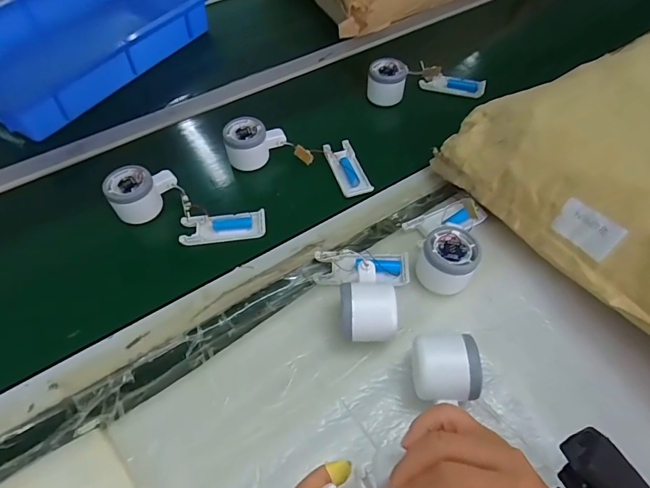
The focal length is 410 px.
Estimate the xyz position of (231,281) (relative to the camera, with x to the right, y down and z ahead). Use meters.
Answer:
(-0.108, 0.043, 0.479)

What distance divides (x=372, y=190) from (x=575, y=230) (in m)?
0.240

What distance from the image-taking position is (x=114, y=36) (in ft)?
2.642

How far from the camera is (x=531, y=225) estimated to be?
17.85 inches

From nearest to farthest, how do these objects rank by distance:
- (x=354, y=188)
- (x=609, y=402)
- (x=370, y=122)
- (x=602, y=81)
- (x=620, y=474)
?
(x=620, y=474), (x=609, y=402), (x=602, y=81), (x=354, y=188), (x=370, y=122)

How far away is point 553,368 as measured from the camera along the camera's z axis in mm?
417

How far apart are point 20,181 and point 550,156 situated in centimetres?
67.5

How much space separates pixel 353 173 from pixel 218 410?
340mm

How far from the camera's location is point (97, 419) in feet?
1.274

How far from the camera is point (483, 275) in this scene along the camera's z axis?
0.467 metres

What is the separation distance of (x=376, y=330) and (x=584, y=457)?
0.590 feet

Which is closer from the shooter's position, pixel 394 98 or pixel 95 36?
pixel 394 98

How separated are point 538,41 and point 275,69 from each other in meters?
0.677

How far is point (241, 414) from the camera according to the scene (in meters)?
0.390

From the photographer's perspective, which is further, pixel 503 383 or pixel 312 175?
pixel 312 175

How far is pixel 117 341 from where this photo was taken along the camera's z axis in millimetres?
441

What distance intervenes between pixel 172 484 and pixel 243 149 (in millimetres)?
410

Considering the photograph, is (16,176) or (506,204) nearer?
(506,204)

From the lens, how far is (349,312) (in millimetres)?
393

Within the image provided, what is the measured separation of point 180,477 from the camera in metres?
0.357

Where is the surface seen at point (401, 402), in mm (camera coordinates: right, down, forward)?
(73, 153, 398)

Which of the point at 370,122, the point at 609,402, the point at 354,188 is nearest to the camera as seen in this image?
the point at 609,402

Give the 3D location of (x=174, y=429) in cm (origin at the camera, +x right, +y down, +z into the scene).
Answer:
(-13.8, 17.0, 37.8)
